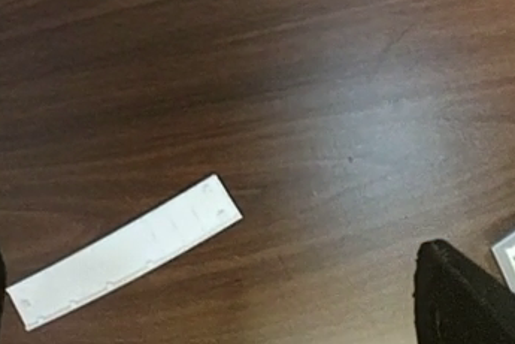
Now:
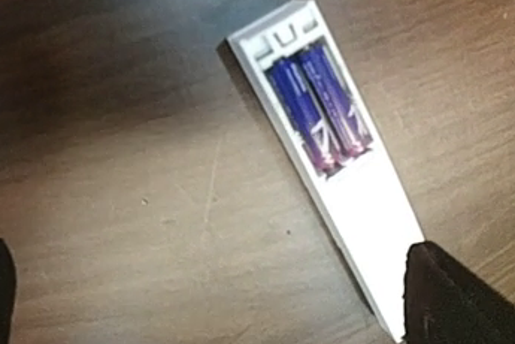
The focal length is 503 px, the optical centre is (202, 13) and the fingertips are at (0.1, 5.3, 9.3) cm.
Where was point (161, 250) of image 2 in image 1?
out of view
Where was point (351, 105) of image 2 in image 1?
out of view
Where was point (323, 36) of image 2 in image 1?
out of view
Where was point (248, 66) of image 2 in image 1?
[508, 263]
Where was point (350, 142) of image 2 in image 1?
out of view
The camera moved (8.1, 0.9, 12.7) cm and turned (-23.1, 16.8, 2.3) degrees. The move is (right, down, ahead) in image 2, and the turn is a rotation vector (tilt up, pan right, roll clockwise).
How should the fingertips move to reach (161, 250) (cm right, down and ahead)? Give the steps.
In image 1: out of view, so can't triangulate
Depth by eye ≈ 17.9 cm
Right of the camera ≈ -1.6 cm
Down from the camera ≈ 9.1 cm
From the fingertips = (right, down, depth) - fingertips = (-1.6, 9.1, 17.9) - (0.1, 5.3, 9.3) = (-1.7, 3.8, 8.6) cm
If I closed now, would that point be between the fingertips? no
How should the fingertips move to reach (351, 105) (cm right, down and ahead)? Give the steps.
In image 1: out of view, so can't triangulate
Depth by eye ≈ 16.8 cm
Right of the camera ≈ 5.2 cm
Down from the camera ≈ 3.2 cm
From the fingertips = (right, down, depth) - fingertips = (5.2, 3.2, 16.8) - (0.1, 5.3, 9.3) = (5.1, -2.1, 7.5) cm
If I closed now, would that point be between the fingertips? no
